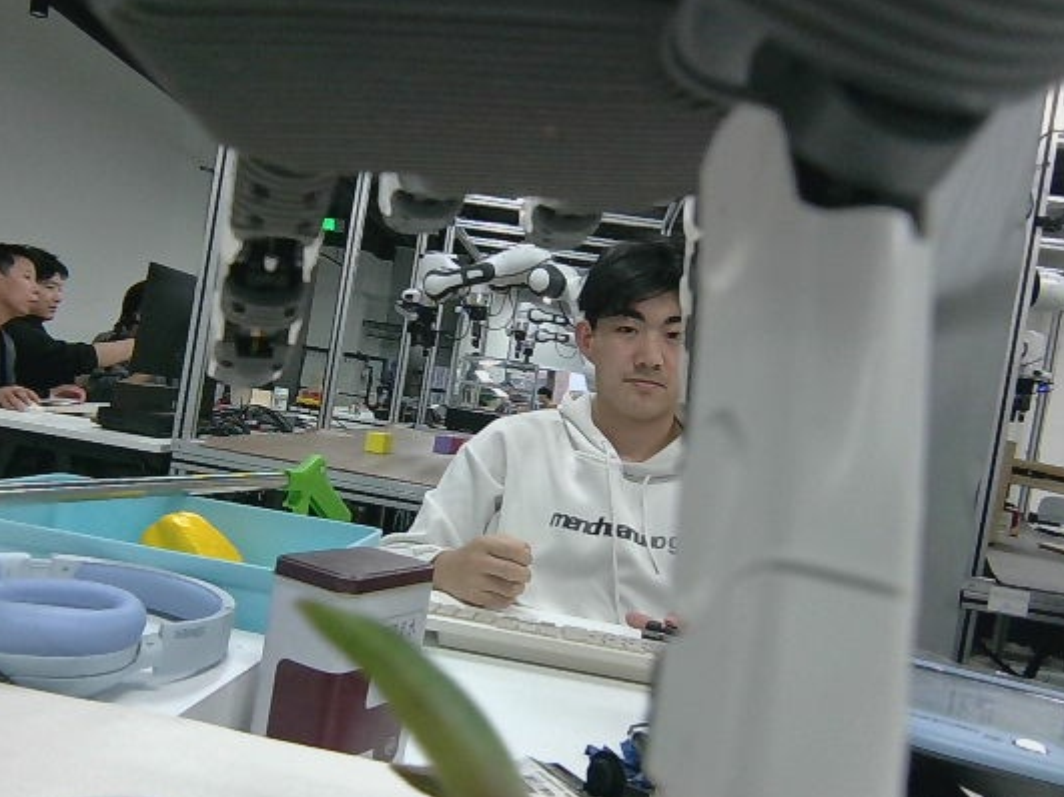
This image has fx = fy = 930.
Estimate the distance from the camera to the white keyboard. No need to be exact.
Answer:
It's 842 mm away.
